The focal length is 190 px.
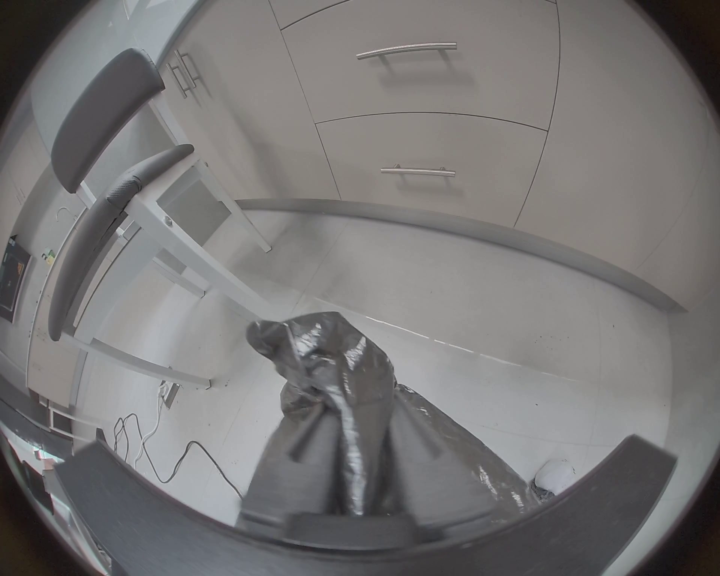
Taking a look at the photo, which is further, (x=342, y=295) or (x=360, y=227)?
(x=360, y=227)

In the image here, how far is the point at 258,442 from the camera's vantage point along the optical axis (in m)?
0.339

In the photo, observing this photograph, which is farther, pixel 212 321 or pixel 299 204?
pixel 299 204

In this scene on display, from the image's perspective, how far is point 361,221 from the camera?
638 millimetres

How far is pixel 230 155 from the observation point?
51.8 cm

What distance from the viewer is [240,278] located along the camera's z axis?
634 mm

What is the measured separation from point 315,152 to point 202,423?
790mm

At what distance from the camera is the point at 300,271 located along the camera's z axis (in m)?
0.579

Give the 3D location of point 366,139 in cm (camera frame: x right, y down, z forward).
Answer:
(1.3, -30.9, 34.5)

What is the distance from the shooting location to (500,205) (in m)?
0.331

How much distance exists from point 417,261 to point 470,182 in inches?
9.32

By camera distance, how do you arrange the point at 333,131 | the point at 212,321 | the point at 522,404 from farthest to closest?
the point at 212,321
the point at 333,131
the point at 522,404

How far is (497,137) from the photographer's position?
0.755 ft

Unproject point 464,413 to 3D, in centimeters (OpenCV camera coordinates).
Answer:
(19.7, 23.8, 30.2)

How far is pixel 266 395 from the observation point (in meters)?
0.399

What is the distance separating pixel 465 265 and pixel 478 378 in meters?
0.275

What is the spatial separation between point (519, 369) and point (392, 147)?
0.521 meters

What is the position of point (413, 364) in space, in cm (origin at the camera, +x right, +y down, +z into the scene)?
(11.0, 15.7, 37.5)

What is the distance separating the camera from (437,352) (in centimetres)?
37.5

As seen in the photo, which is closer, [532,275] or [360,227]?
[532,275]

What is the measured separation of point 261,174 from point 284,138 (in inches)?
8.18

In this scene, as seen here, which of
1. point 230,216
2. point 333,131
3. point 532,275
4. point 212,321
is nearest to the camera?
point 333,131

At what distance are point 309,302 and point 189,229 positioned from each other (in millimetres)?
845
